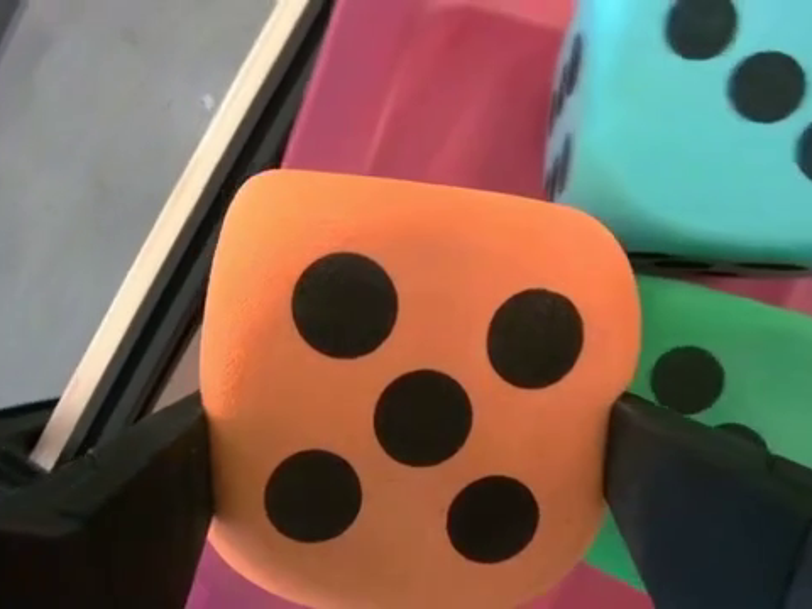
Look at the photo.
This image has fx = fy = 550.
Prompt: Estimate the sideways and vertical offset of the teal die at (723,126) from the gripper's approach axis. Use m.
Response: right: 0.077 meters; up: 0.052 meters

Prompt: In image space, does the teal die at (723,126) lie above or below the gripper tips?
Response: above

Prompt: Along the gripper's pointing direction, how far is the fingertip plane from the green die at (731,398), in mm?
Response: 19 millimeters

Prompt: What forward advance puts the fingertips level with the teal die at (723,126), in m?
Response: 0.042 meters

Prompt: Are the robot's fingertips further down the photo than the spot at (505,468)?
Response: no

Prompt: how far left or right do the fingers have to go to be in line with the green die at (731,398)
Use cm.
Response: right: 7.9 centimeters

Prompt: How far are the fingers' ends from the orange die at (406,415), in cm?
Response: 1.6 centimeters

